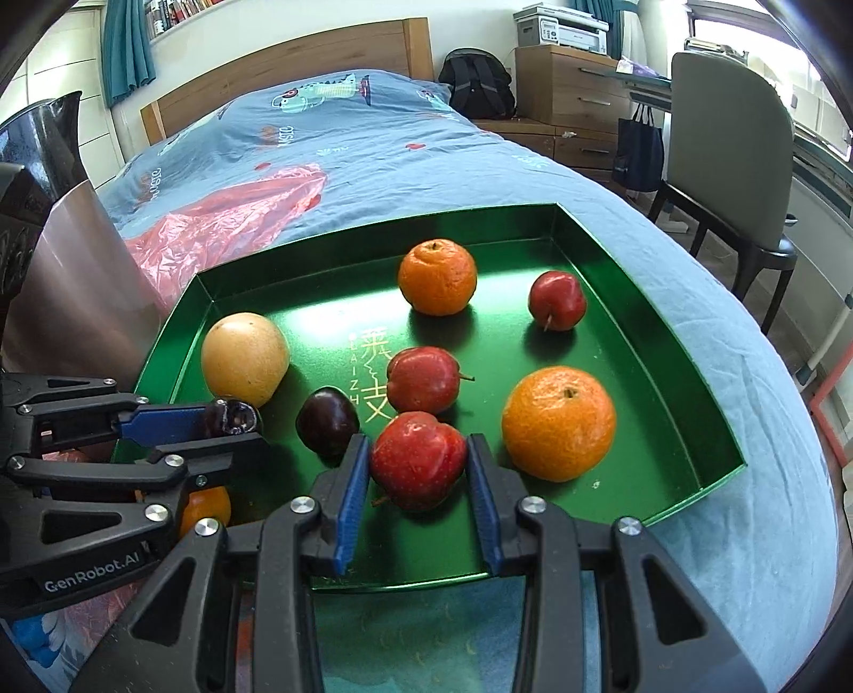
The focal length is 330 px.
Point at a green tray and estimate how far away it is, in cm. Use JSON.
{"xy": [330, 292], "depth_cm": 21.9}
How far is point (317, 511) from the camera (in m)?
0.074
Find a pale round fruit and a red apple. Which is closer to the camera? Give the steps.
Pale round fruit: at (244, 349), depth ≈ 14.0 cm
Red apple: at (419, 453), depth ≈ 10.3 cm
Compare the depths: 10.3 < 14.0
Closer: red apple
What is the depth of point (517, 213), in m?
0.219
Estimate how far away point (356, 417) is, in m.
0.134
